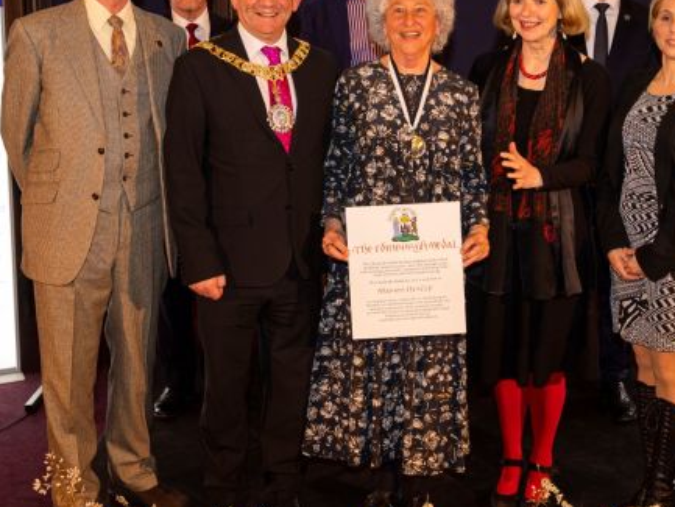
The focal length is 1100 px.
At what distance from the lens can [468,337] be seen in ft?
11.4

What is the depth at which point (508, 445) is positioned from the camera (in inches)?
135

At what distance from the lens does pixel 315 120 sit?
10.1ft

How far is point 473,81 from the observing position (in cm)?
335

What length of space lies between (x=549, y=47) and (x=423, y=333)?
909mm

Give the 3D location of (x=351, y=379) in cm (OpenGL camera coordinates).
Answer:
(4, -36, -320)

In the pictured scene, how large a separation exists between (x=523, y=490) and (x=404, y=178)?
1.12 metres

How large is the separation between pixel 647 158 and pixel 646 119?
0.11 meters

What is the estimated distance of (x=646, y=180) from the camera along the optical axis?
3.14 meters

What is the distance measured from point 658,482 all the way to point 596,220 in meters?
0.80

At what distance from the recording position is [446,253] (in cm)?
301

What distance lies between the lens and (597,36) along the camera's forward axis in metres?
4.30

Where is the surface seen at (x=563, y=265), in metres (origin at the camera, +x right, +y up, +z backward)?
(0.66, -0.04, -3.20)

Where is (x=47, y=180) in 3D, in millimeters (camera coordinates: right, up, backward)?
(-814, 207, -3157)

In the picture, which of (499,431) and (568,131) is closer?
(568,131)

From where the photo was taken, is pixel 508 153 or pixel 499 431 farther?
pixel 499 431

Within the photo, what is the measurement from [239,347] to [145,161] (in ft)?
1.97

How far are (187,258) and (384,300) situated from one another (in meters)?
0.55

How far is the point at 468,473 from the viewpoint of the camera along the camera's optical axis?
376cm

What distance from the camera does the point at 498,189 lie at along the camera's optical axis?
3204 millimetres
